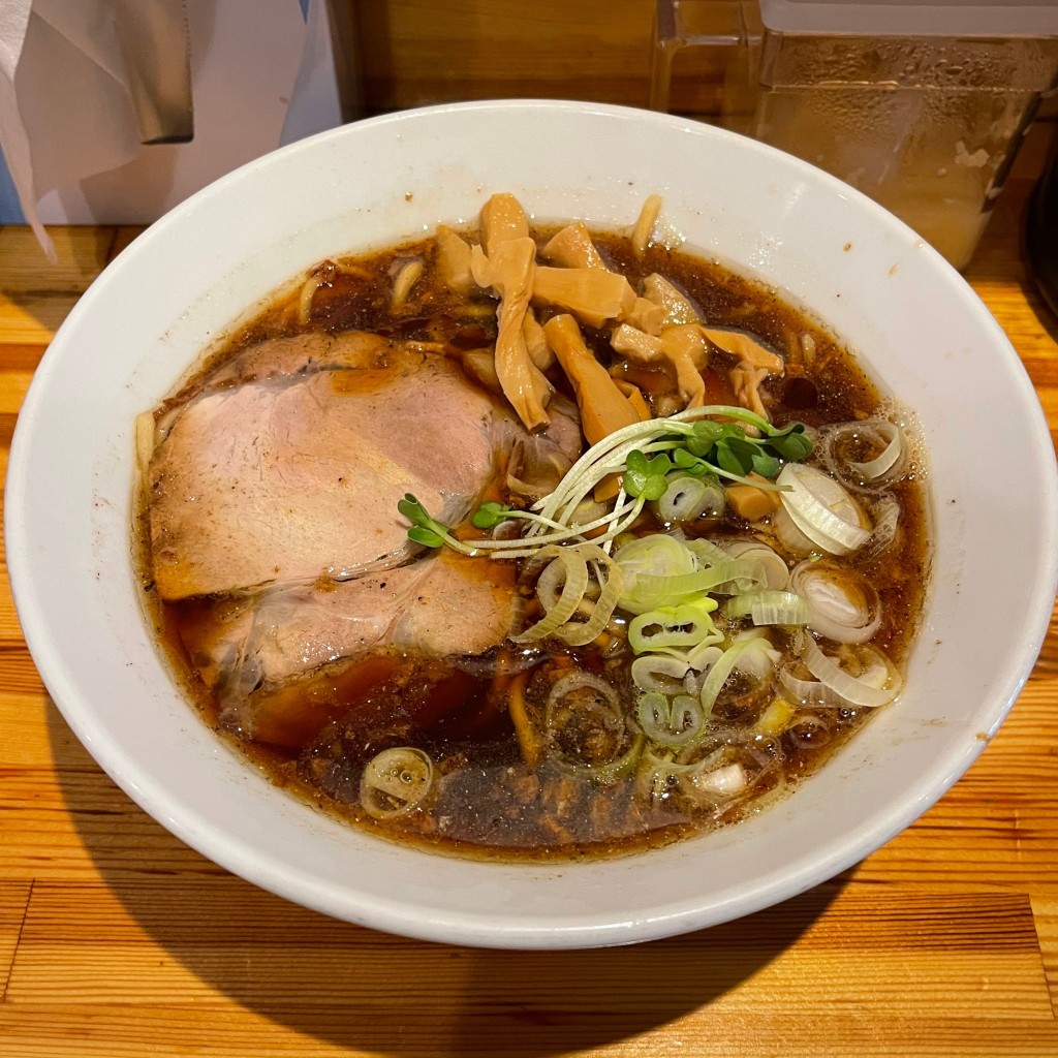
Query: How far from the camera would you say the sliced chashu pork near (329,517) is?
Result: 286 millimetres
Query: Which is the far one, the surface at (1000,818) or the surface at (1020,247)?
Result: the surface at (1020,247)
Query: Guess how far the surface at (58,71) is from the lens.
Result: 313 millimetres
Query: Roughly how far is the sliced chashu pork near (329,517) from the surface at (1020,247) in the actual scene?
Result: 210 millimetres
